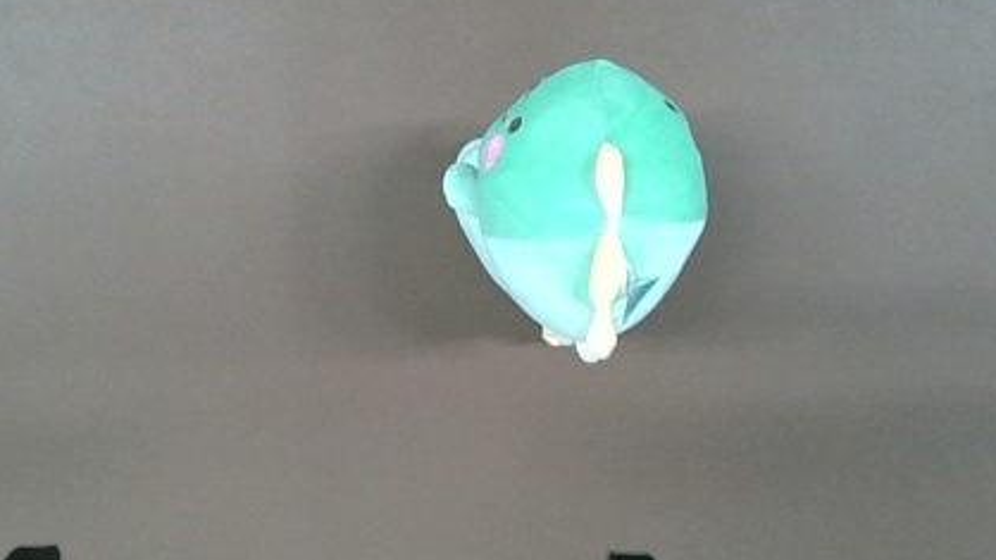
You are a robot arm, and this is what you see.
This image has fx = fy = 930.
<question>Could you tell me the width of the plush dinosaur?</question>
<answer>Looks like 11.3 cm.</answer>
